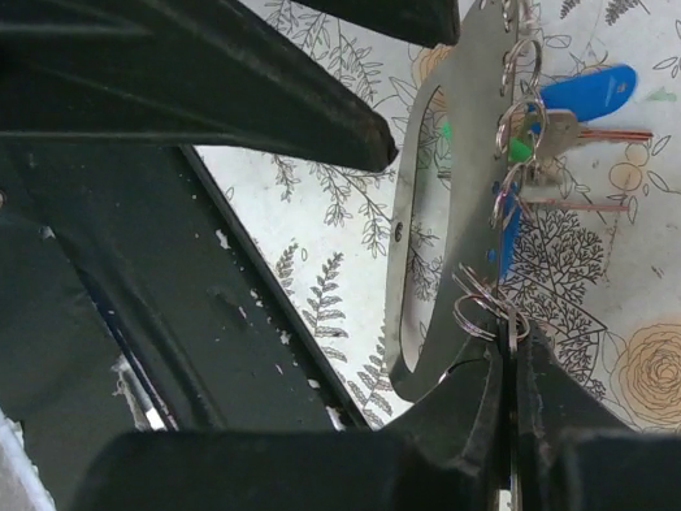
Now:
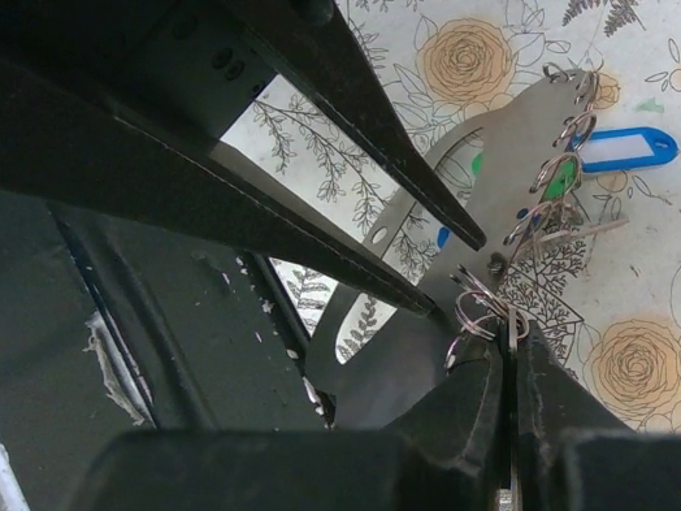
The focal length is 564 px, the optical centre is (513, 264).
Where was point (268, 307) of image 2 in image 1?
[286, 338]
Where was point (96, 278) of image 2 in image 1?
[119, 322]
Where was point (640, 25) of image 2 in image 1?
[643, 9]
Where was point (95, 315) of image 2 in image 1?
[121, 358]
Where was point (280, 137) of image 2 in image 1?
[282, 164]
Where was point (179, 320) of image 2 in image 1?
[201, 357]
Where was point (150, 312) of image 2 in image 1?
[172, 352]
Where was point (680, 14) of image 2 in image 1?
out of view
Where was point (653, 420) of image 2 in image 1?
out of view
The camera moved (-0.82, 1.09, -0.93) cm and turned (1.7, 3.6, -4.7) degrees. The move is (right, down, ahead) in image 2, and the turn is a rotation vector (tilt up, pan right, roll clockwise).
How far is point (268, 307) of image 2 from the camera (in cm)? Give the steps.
Same point in image 1: (286, 338)
Lens distortion: small
With the camera's turn undone = (286, 338) rotated by (-1.7, -3.6, 4.7) degrees = (236, 336)
Parallax in x = 236 - 268 = -32 px
Pixels from centre = 236 - 513 = -277 px
Depth = (focal length * move right - pixels from centre * move ahead) / parallax = (564 * (-0.82) - (-277) * (-0.93)) / (-32) = (-462.48 - 257.61) / (-32) = -720.09 / (-32) = 22.5 cm
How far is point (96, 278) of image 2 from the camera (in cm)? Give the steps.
Same point in image 1: (119, 322)
Lens distortion: small
With the camera's turn undone = (119, 322) rotated by (-1.7, -3.6, 4.7) degrees = (58, 306)
Parallax in x = 58 - 96 = -38 px
Pixels from centre = 58 - 513 = -455 px
Depth = (focal length * move right - pixels from centre * move ahead) / parallax = (564 * (-0.82) - (-455) * (-0.93)) / (-38) = (-462.48 - 423.15) / (-38) = -885.63 / (-38) = 23.3 cm
